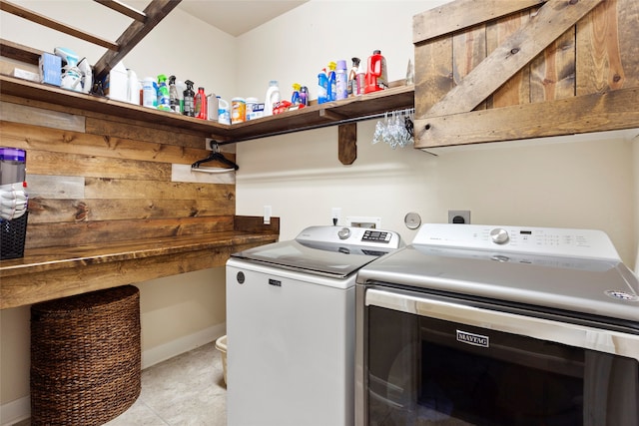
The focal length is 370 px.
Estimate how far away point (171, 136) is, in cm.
286.9
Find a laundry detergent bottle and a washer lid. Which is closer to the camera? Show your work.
Laundry detergent bottle: pixel (376, 73), depth ≈ 214.6 cm
Washer lid: pixel (313, 256), depth ≈ 182.8 cm
Compare the depths: 182.8 < 214.6
Answer: washer lid
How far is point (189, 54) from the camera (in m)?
3.031
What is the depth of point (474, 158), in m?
2.044
